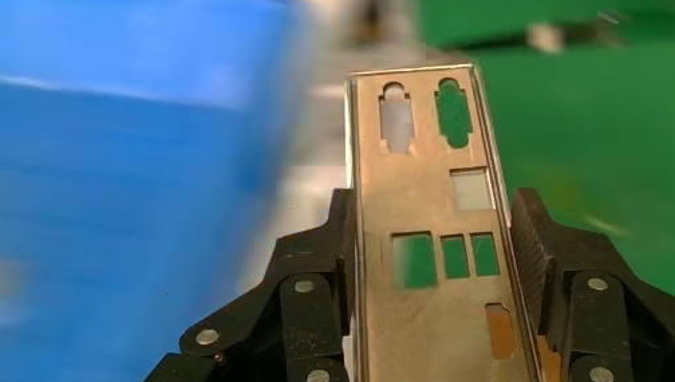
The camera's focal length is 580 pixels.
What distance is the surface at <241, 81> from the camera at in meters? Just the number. 0.328
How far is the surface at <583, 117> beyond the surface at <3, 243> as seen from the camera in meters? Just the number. 0.402
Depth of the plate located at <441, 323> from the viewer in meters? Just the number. 0.146
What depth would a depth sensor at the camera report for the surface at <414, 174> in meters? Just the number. 0.174
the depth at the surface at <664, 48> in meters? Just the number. 0.743
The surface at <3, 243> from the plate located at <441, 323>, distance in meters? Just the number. 0.220
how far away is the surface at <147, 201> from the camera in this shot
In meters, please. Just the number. 0.289
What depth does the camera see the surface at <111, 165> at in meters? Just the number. 0.308
